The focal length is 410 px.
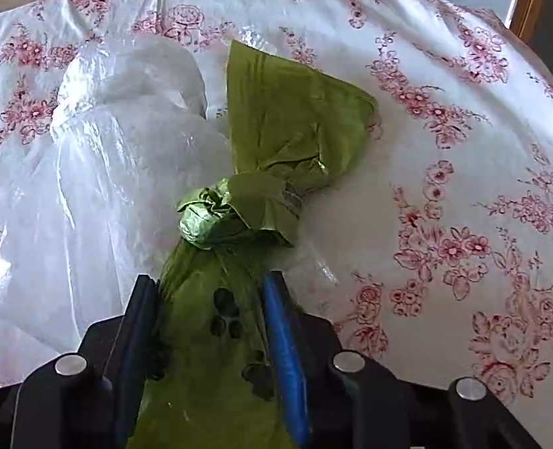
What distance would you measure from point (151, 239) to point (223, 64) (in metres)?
0.109

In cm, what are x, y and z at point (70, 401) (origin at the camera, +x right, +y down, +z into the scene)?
(-3.8, 3.6, 6.7)

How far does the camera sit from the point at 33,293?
127 mm

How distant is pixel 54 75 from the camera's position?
7.33 inches

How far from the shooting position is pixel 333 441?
0.232 ft

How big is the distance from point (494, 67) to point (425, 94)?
0.052m

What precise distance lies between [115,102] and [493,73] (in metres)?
0.192

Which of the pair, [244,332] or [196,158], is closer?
[244,332]

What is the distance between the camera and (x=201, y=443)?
90 mm

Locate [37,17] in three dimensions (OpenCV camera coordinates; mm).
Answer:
(-146, -129, 201)

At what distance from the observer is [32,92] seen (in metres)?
0.180

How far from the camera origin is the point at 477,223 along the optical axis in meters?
0.152

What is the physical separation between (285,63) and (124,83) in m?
0.073

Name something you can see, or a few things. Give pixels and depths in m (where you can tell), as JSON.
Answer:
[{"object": "knotted green bag", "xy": [245, 216], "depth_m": 0.120}, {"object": "crumpled clear plastic bag", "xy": [117, 149]}, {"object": "flowered tablecloth", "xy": [511, 216], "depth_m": 0.154}]

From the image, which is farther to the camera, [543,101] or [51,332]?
[543,101]

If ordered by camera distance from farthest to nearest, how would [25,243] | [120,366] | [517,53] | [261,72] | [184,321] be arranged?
[517,53], [261,72], [25,243], [184,321], [120,366]

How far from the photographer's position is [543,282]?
139mm

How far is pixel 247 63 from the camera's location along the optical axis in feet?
0.558
